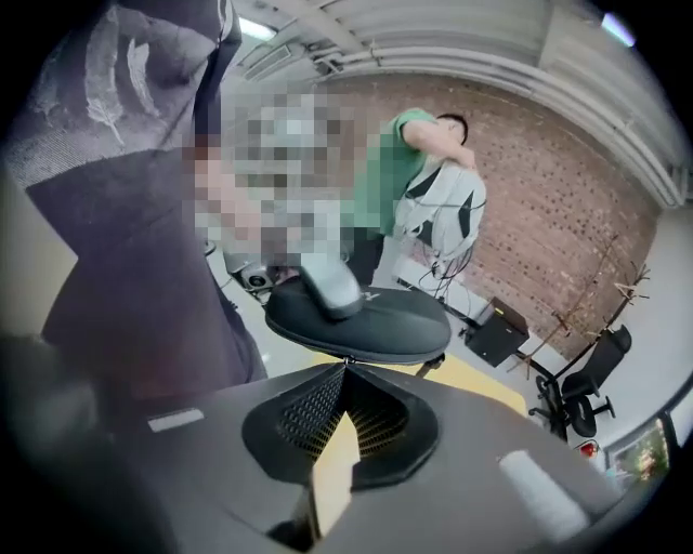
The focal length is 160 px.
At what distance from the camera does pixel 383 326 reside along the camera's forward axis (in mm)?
87

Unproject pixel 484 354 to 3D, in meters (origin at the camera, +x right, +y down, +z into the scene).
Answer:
(1.340, 0.708, 1.230)

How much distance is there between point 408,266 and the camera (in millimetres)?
1929

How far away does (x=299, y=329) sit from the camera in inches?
3.73

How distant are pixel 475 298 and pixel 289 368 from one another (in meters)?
1.947

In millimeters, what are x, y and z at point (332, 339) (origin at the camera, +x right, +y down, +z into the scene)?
(-7, 33, 90)

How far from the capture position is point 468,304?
1625mm

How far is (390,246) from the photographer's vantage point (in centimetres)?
135.4

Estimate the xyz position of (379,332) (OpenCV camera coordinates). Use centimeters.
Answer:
(1.9, 2.8, 8.7)

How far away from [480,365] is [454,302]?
2.484 feet

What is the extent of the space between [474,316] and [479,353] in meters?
0.495

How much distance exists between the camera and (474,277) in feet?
4.915

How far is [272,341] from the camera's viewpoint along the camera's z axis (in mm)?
1111

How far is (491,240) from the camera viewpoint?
128.3 cm

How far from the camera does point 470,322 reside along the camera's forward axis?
1.647 m
